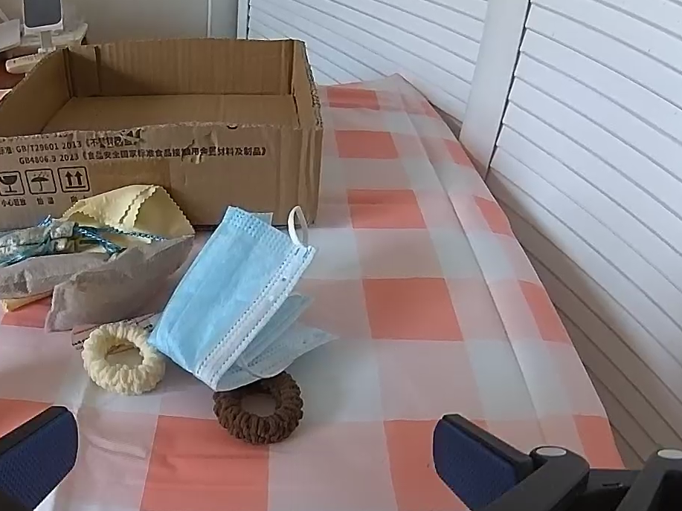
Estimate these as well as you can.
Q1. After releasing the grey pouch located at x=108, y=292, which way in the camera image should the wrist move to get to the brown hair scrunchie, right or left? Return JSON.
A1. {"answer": "right"}

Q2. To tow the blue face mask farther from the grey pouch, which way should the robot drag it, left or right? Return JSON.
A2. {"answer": "right"}

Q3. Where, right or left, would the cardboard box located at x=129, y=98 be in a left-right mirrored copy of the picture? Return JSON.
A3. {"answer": "right"}

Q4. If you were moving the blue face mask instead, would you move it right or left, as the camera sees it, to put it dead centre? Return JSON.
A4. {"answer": "right"}

